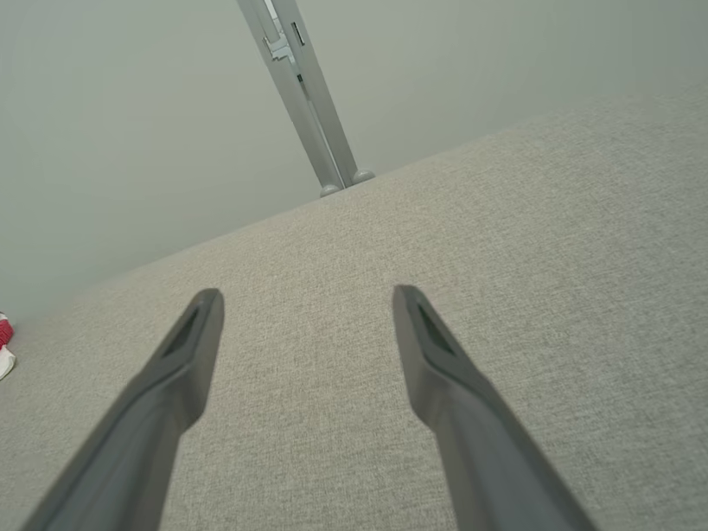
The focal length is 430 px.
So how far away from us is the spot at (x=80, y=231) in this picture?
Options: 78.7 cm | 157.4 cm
78.7 cm
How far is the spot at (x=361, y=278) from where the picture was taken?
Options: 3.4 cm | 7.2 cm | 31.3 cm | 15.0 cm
31.3 cm
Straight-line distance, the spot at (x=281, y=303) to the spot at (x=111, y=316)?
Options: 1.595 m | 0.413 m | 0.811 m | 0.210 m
0.210 m
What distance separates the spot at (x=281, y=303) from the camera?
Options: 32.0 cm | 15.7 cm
32.0 cm
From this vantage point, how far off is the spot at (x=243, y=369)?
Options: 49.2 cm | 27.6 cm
27.6 cm
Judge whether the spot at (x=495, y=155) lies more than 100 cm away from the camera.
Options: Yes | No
No
